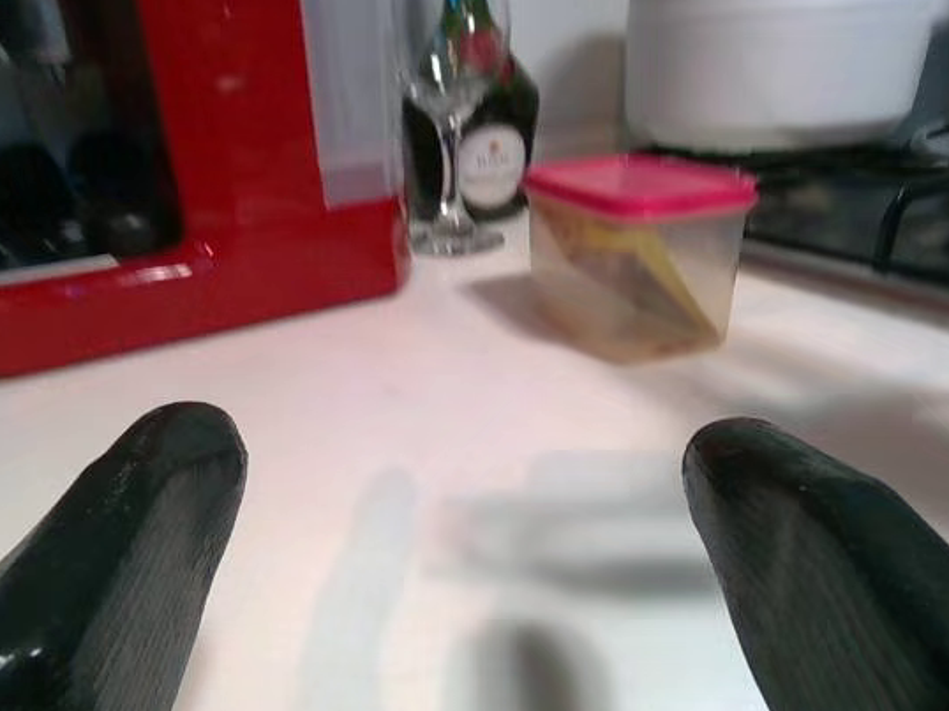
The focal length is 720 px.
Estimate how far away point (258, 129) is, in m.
0.32
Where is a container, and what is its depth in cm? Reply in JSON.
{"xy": [641, 249], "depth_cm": 25.8}
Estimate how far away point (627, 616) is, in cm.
16.2
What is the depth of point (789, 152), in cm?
45.1
